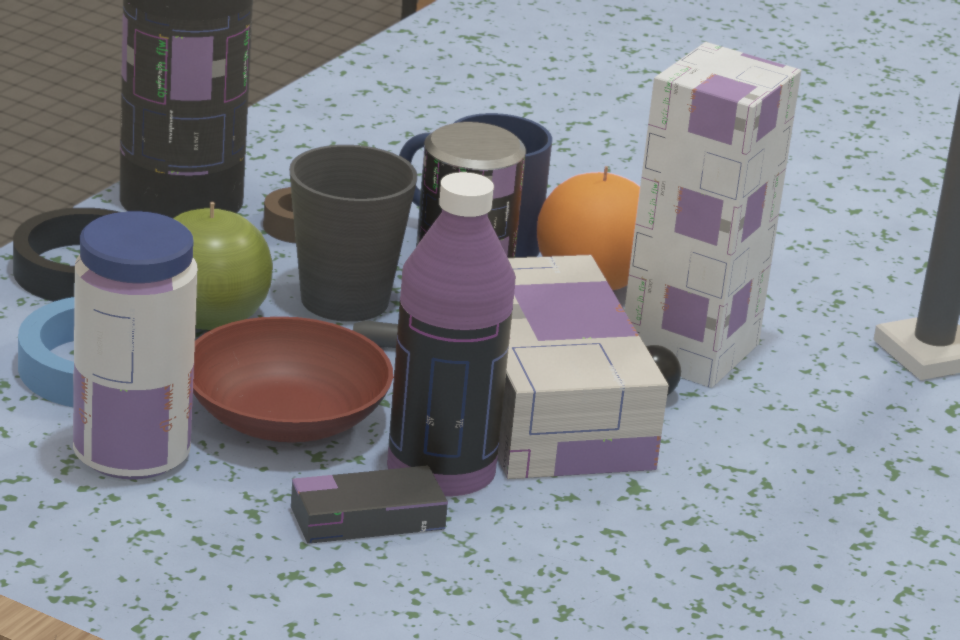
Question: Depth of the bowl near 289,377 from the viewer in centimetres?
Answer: 165 cm

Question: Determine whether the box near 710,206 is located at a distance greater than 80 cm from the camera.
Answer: Yep

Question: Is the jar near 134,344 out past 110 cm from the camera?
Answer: Yep

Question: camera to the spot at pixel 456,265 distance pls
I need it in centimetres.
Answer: 149 cm

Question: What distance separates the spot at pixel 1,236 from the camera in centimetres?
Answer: 341 cm

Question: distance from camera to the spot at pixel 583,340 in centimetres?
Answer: 161 cm

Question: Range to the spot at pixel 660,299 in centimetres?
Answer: 168 cm

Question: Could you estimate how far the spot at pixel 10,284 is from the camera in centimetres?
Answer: 173 cm

